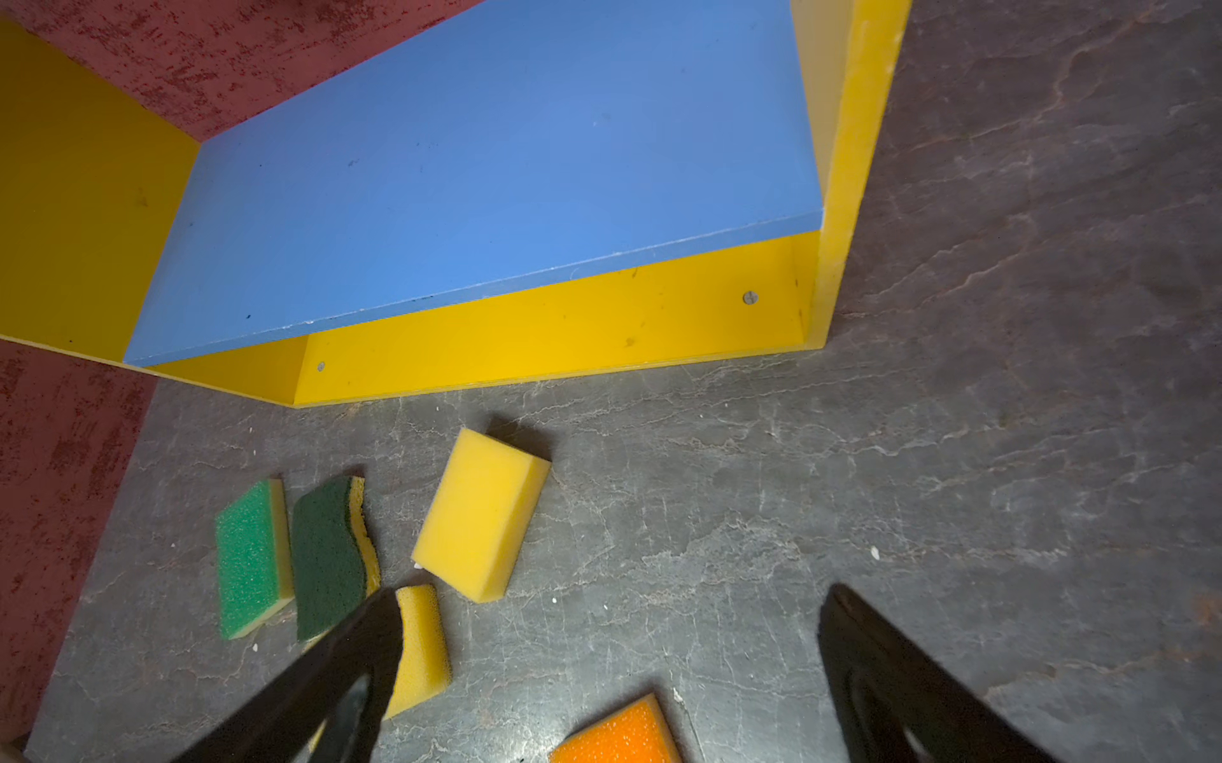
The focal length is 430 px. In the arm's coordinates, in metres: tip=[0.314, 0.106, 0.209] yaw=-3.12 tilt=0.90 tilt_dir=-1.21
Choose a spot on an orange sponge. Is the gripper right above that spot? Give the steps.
Orange sponge: pixel (630, 735)
Spot straight below the gripper: (727, 576)
Offset right in the image ≈ -0.059 m
Offset up in the image ≈ -0.078 m
Image right, in the arm's axes = (cos(yaw), sin(yaw)) = (cos(-3.12), sin(-3.12)) = (-1.000, -0.022)
Image up, in the arm's axes = (-sin(yaw), cos(yaw)) = (0.022, -1.000)
Move = offset right × image right + offset up × image up = -0.059 × (-1.000, -0.022) + (-0.078) × (0.022, -1.000) = (0.057, 0.079) m
New position = tip + move = (0.314, 0.106) + (0.057, 0.079) = (0.371, 0.185) m
Distance to move = √(0.057² + 0.079²) = 0.097 m
Lined up (within 0.02 m)? 0.097 ≥ 0.02, so no
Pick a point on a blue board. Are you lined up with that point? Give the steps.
Blue board: pixel (562, 138)
Spot straight below the gripper: (727, 576)
Offset right in the image ≈ -0.044 m
Offset up in the image ≈ 0.195 m
Image right, in the arm's axes = (cos(yaw), sin(yaw)) = (cos(-3.12), sin(-3.12)) = (-1.000, -0.022)
Image up, in the arm's axes = (-sin(yaw), cos(yaw)) = (0.022, -1.000)
Move = offset right × image right + offset up × image up = -0.044 × (-1.000, -0.022) + 0.195 × (0.022, -1.000) = (0.048, -0.194) m
New position = tip + move = (0.314, 0.106) + (0.048, -0.194) = (0.362, -0.088) m
Distance to move = √(0.048² + (-0.194)²) = 0.200 m
Lined up (within 0.02 m)? 0.200 ≥ 0.02, so no
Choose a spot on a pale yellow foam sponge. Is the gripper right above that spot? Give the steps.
Pale yellow foam sponge: pixel (477, 520)
Spot straight below the gripper: (727, 576)
Offset right in the image ≈ -0.166 m
Offset up in the image ≈ 0.031 m
Image right, in the arm's axes = (cos(yaw), sin(yaw)) = (cos(-3.12), sin(-3.12)) = (-1.000, -0.022)
Image up, in the arm's axes = (-sin(yaw), cos(yaw)) = (0.022, -1.000)
Move = offset right × image right + offset up × image up = -0.166 × (-1.000, -0.022) + 0.031 × (0.022, -1.000) = (0.167, -0.027) m
New position = tip + move = (0.314, 0.106) + (0.167, -0.027) = (0.481, 0.079) m
Distance to move = √(0.167² + (-0.027)²) = 0.169 m
Lined up (within 0.02 m)? 0.169 ≥ 0.02, so no
